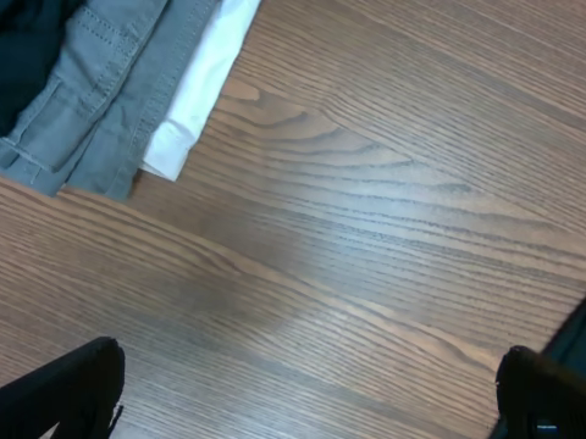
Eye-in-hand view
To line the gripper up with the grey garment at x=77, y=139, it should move 143 millimetres to the left and 11 millimetres up.
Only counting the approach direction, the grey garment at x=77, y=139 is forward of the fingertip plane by 164 millimetres.
